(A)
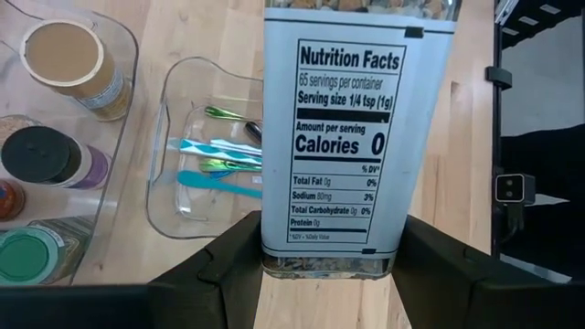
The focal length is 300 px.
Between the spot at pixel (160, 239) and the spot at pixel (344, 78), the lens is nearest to the spot at pixel (344, 78).
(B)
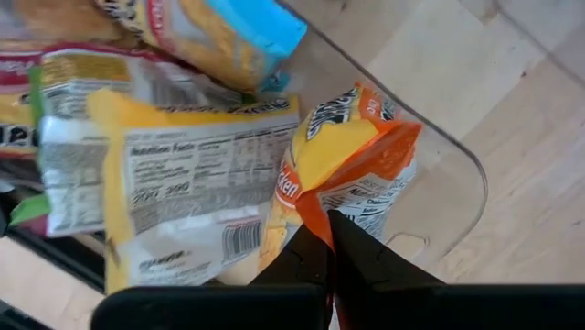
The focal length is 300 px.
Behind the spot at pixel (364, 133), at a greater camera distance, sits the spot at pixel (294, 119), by 4.2in.
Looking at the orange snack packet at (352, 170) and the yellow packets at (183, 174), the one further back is the yellow packets.
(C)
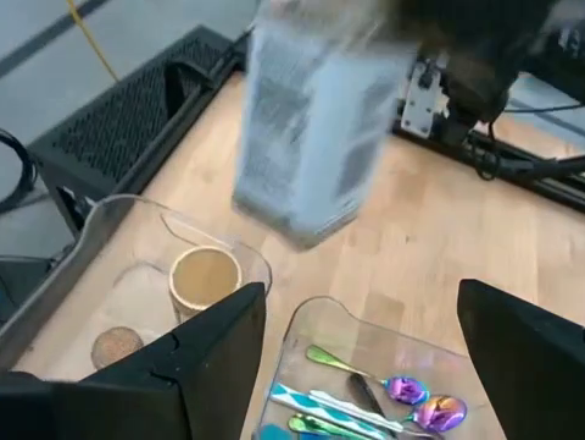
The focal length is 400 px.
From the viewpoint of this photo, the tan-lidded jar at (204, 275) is 13.0in away.
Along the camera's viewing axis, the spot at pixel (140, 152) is 33.8in out.
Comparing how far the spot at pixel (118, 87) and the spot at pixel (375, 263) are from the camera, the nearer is the spot at pixel (375, 263).
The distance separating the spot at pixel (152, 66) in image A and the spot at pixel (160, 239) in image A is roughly 8.4in.
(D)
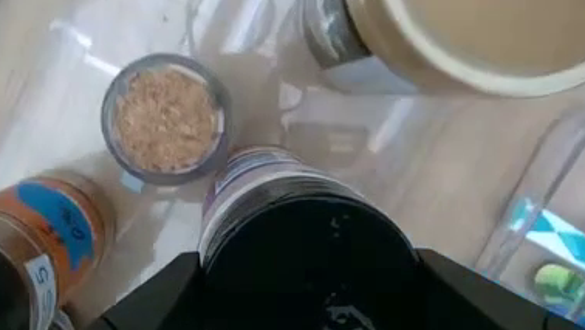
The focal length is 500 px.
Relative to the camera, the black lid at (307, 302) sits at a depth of 3.5in.
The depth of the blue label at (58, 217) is 5.9in.
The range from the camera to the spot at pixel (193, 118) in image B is 5.7in.
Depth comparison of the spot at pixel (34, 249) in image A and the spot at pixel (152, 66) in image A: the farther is the spot at pixel (152, 66) in image A.
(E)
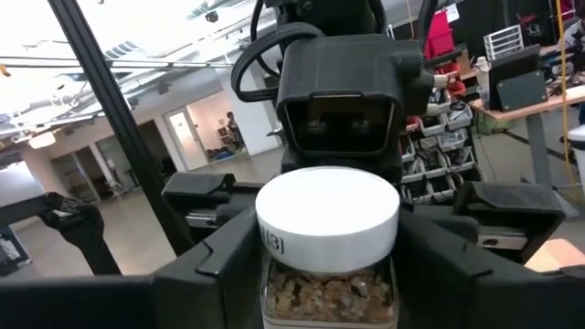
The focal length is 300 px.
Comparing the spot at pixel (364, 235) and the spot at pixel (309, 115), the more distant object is the spot at pixel (309, 115).
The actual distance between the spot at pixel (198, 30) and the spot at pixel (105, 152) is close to 100.0in.
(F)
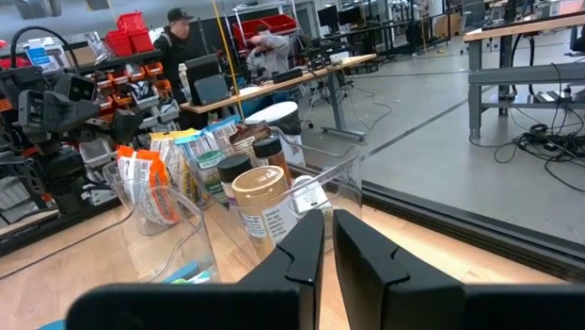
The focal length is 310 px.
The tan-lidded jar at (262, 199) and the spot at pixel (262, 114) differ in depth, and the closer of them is the tan-lidded jar at (262, 199).
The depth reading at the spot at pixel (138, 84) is 84.3in.
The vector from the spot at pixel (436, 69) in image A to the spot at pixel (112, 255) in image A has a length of 14.8in.
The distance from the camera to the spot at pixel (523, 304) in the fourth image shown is 3.1in.
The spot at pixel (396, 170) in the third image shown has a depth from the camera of 23.5in.
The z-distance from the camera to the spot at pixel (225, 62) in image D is 7.8in.
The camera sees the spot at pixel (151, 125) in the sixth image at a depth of 86.9in.
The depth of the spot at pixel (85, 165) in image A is 10.4in.
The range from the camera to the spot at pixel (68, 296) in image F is 16.0in.
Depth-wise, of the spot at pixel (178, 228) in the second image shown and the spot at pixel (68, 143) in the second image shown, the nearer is the spot at pixel (68, 143) in the second image shown.
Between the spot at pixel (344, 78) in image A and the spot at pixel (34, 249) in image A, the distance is 10.7in.
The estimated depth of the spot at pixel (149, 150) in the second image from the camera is 5.2in.
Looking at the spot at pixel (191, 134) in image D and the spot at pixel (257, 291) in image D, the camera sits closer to the spot at pixel (257, 291) in image D.
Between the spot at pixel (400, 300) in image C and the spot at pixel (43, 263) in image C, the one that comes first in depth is the spot at pixel (400, 300) in image C.
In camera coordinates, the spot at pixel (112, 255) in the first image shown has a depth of 13.0in.
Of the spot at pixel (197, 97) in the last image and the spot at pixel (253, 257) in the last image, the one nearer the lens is the spot at pixel (253, 257) in the last image.
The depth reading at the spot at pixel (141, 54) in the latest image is 84.4in.
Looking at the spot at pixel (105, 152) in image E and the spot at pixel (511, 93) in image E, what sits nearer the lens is the spot at pixel (511, 93) in image E.
